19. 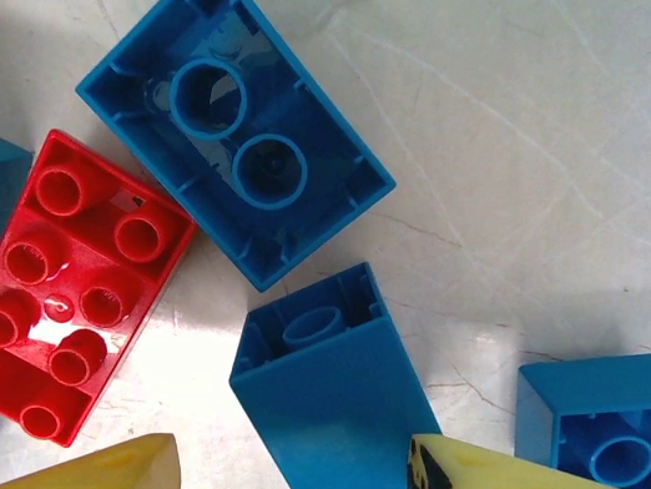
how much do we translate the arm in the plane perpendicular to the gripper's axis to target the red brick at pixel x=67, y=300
1.8 in left, 1.0 in up

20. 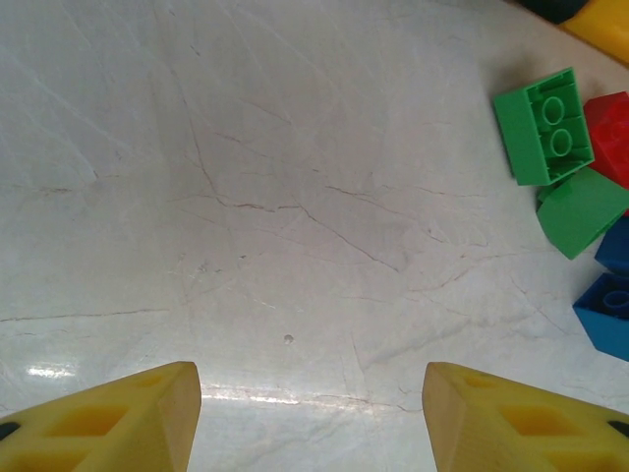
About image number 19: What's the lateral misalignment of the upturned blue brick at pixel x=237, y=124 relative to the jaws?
0.4 in left

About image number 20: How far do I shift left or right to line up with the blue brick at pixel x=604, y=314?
6.7 in right

